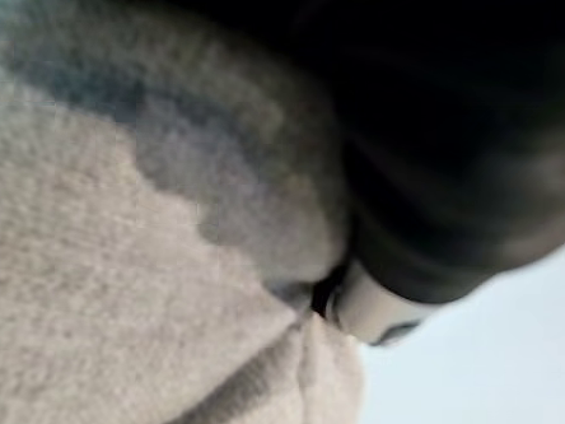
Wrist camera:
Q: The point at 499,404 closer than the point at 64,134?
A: nope
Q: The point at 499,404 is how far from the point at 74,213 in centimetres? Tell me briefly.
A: About 65.4 cm apart.
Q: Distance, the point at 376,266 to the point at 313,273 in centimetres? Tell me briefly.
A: My estimate is 1.3 cm.
